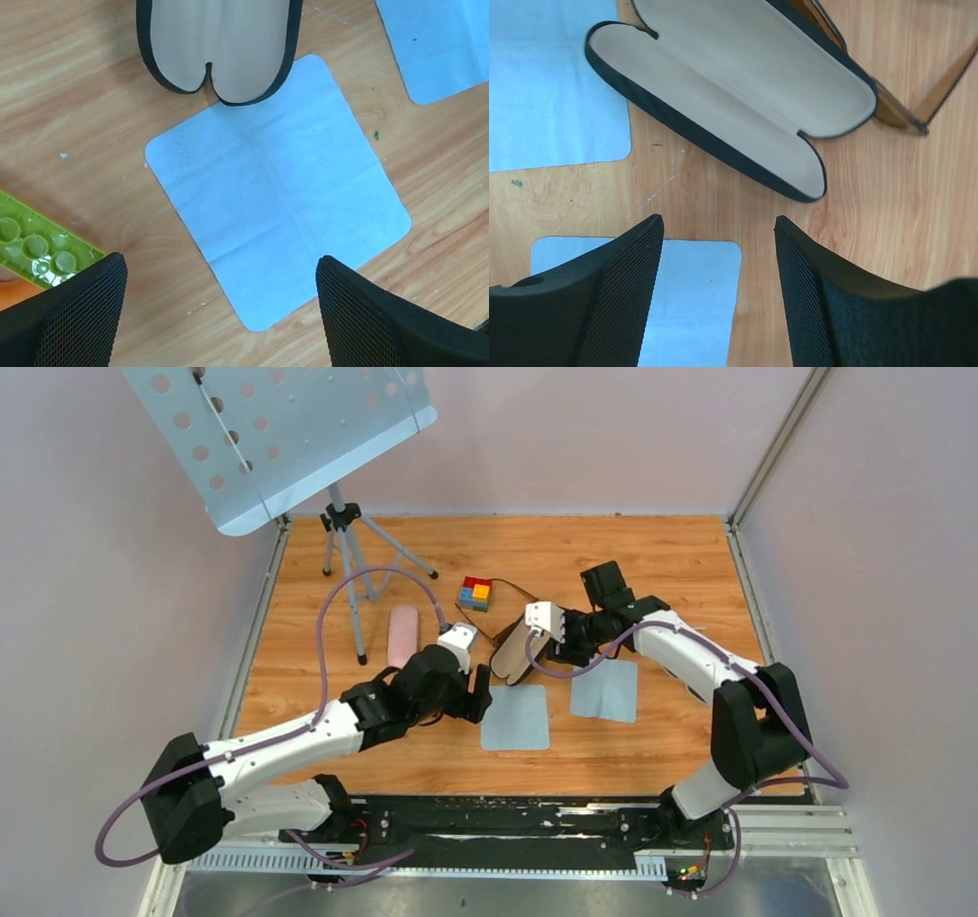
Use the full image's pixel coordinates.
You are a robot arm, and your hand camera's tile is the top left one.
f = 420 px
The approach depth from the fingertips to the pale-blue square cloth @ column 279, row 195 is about four inches.
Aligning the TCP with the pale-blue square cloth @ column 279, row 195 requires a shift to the right.
